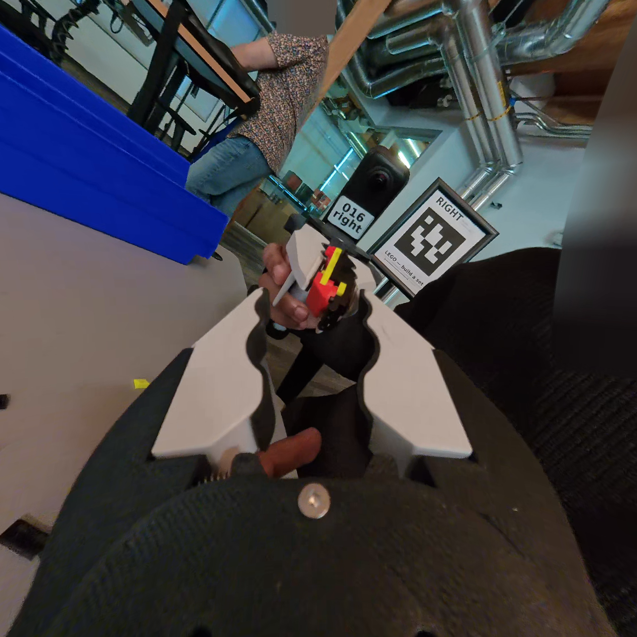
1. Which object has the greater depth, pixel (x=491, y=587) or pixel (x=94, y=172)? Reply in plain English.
That would be pixel (x=94, y=172).
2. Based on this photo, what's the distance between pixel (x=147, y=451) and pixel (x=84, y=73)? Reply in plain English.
About 680.1 centimetres, straight-line.
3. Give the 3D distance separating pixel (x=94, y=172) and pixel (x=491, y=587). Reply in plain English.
Estimated: 39.7 centimetres.
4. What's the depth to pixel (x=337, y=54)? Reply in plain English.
Approximately 220.4 centimetres.
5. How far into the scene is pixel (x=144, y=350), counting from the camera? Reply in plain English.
It's roughly 23.5 centimetres from the lens.
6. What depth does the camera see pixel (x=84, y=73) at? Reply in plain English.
423.8 centimetres, roughly.
